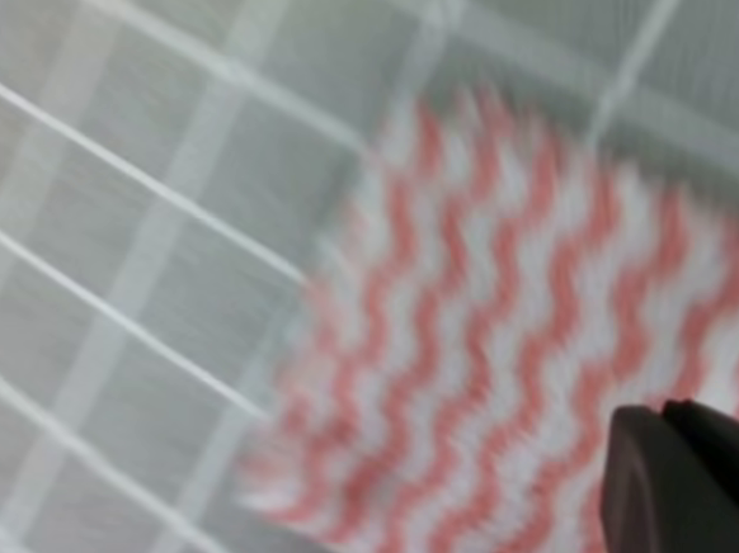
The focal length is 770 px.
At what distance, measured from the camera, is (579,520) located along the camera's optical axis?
7.21 inches

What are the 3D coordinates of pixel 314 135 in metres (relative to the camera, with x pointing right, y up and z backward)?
(-0.015, 0.039, -0.213)

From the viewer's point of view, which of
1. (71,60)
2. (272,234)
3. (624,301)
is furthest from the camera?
(71,60)

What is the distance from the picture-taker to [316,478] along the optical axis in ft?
0.665

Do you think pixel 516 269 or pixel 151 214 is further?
pixel 151 214

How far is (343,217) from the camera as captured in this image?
208 millimetres

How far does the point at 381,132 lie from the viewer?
20.7 centimetres

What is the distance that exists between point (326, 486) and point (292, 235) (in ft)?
0.224

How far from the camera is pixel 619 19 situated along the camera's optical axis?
0.192 metres

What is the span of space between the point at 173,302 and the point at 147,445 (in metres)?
0.042

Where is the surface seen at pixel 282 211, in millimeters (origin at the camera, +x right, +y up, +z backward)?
(-24, 18, -214)

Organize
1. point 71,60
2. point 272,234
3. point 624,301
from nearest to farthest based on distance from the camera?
point 624,301 → point 272,234 → point 71,60

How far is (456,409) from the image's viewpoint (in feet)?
0.635

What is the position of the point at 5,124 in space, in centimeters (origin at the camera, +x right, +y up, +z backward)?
(-11.4, 4.7, -24.3)

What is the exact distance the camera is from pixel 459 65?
20.2cm

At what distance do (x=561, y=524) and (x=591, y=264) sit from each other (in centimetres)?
6.3

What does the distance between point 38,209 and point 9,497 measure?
0.287 feet

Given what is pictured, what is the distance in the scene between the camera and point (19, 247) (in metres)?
0.238

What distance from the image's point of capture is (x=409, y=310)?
19.9 centimetres

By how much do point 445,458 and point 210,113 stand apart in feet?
0.382

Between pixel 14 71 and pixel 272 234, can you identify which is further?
pixel 14 71

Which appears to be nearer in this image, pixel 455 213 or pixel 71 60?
pixel 455 213

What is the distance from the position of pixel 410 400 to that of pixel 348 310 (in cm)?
2.9
